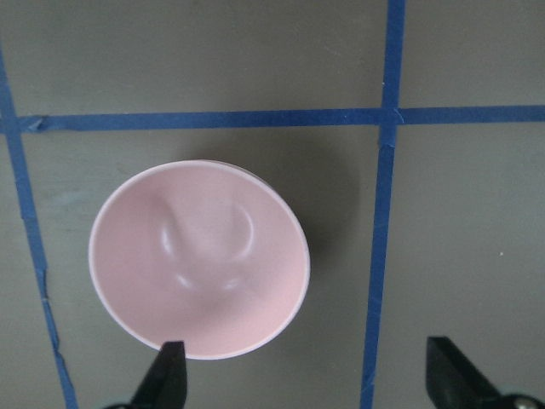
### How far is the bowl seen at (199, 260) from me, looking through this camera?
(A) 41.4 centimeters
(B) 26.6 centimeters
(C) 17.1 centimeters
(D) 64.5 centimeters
B

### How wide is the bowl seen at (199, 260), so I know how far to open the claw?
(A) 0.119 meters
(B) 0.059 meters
A

